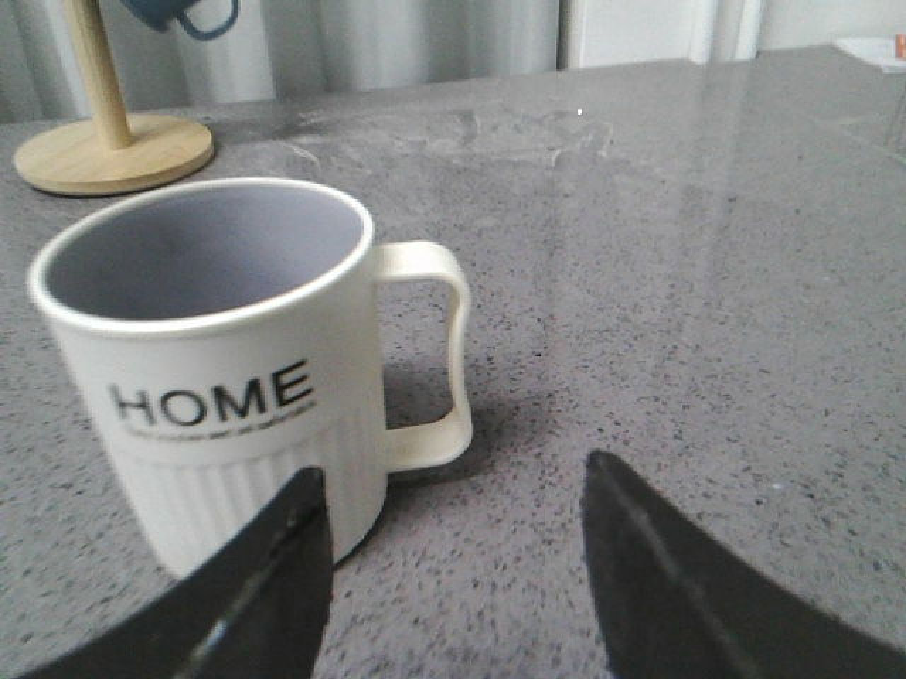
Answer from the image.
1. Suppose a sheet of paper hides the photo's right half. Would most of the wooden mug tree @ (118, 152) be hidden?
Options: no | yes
no
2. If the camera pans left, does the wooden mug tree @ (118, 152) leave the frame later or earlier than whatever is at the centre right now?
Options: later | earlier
later
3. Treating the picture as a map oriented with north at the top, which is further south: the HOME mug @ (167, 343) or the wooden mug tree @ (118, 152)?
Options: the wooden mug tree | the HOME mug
the HOME mug
